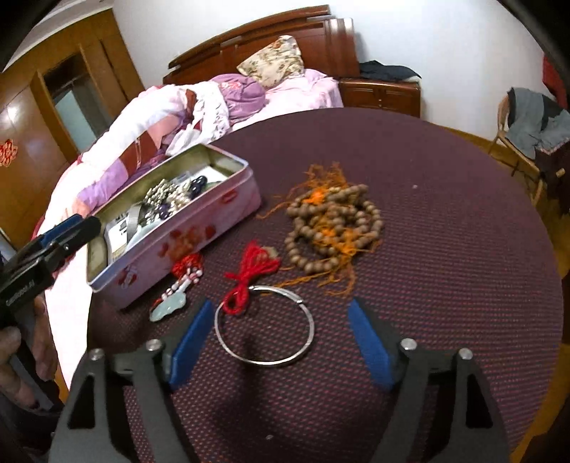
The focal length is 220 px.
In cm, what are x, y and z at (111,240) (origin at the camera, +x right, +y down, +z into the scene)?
(-24.0, -0.5, 24.9)

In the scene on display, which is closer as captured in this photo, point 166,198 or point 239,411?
point 239,411

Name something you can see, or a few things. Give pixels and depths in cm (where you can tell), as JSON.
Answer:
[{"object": "thin silver bangle", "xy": [264, 326]}, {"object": "pink tin", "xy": [200, 232], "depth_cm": 20.0}, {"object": "round maroon table", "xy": [445, 221], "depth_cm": 15.8}]

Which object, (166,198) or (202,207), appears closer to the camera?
(202,207)

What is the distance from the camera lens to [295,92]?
1036 mm

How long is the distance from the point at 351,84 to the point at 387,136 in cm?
123.8

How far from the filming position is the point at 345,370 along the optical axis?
0.373 feet

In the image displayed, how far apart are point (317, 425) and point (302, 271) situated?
114mm

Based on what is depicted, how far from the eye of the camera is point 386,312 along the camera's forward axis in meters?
0.130

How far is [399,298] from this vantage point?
0.437ft

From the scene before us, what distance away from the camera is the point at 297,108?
0.869 m

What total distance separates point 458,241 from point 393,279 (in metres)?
0.078

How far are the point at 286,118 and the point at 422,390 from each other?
0.441 metres

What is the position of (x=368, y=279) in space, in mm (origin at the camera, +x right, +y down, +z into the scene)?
(67, 26, 150)

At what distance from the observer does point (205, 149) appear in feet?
0.936

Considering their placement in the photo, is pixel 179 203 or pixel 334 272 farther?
pixel 179 203

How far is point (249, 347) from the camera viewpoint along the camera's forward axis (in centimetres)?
13.9

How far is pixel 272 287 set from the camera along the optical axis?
163 mm
